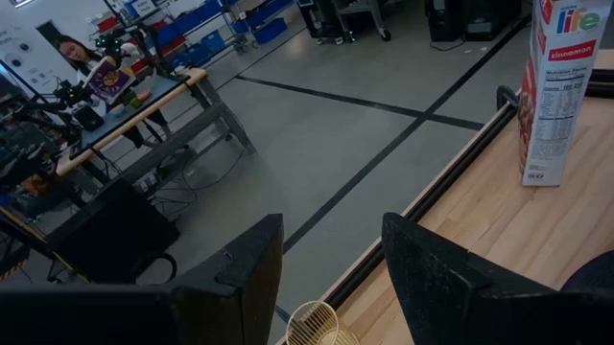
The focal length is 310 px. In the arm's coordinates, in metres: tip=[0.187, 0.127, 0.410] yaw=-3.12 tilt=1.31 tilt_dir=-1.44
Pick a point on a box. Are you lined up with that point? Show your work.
Box: pixel (570, 20)
Where the gripper would land if it went straight down: below the picture
Error right in the picture ≈ 0.282 m
Error up in the picture ≈ 0.327 m
Picture right, in the arm's axes = (cos(yaw), sin(yaw)) = (cos(-3.12), sin(-3.12)) = (-1.000, -0.022)
Picture up, in the arm's axes = (-sin(yaw), cos(yaw)) = (0.022, -1.000)
Move = error right × picture right + error up × picture up = 0.282 × (-1.000, -0.022) + 0.327 × (0.022, -1.000) = (-0.275, -0.333) m
Goal = tip + move = (0.187, 0.127) + (-0.275, -0.333) = (-0.088, -0.206) m
Length of the move = √((-0.275)² + (-0.333)²) = 0.432 m
Lined up (within 0.02 m)? 0.432 ≥ 0.02, so no
